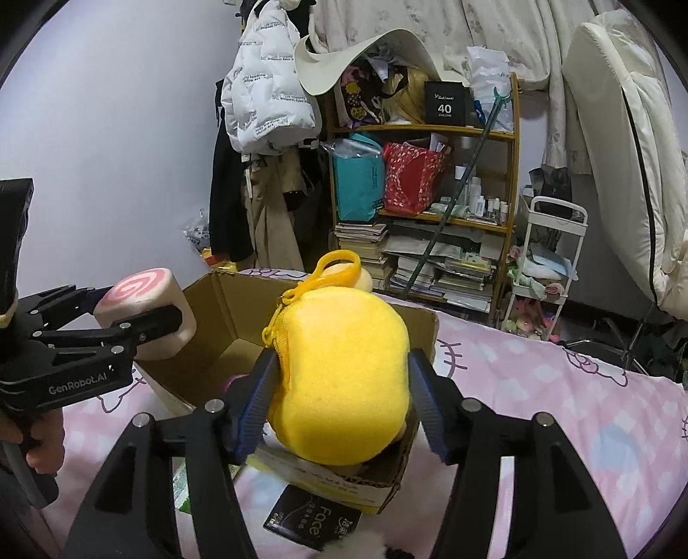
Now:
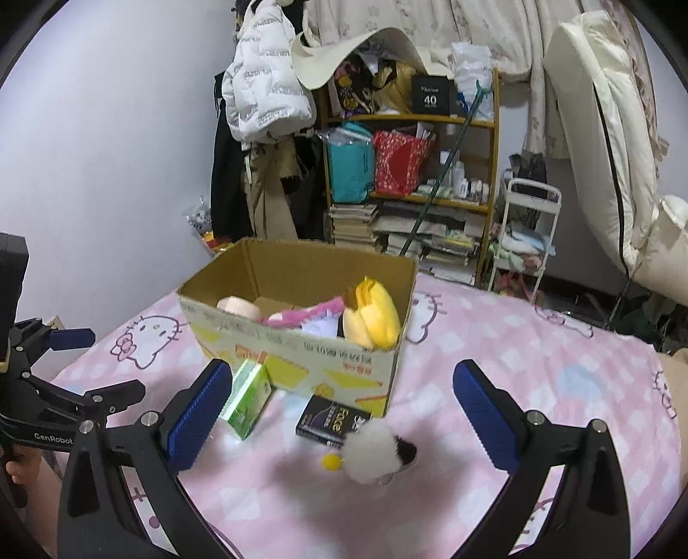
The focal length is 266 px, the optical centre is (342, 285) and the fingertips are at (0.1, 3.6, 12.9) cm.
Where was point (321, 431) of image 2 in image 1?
[295, 534]
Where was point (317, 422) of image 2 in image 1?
[290, 522]
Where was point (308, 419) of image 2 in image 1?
[279, 518]
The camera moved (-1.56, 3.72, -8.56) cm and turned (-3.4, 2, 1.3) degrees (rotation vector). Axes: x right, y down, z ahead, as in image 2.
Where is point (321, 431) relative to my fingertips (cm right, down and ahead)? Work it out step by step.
Same point in image 1: (295, 534)
Lens distortion: too large to triangulate
Estimated depth: about 22.2 cm
Right of the camera: about -2.0 cm
Down from the camera: about 13.7 cm
Offset = (right, down, depth) - fingertips = (-2.0, 13.7, 22.2) - (0.1, 3.6, 12.9) = (-2.1, 10.1, 9.3) cm
Between the fingers? no
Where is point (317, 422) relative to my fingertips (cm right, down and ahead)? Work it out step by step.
Same point in image 1: (290, 522)
Lens distortion: too large to triangulate
Estimated depth: about 22.9 cm
Right of the camera: about -2.4 cm
Down from the camera: about 13.0 cm
Offset = (right, down, depth) - fingertips = (-2.4, 13.0, 22.9) - (0.1, 3.6, 12.9) = (-2.5, 9.4, 10.0) cm
Between the fingers? no
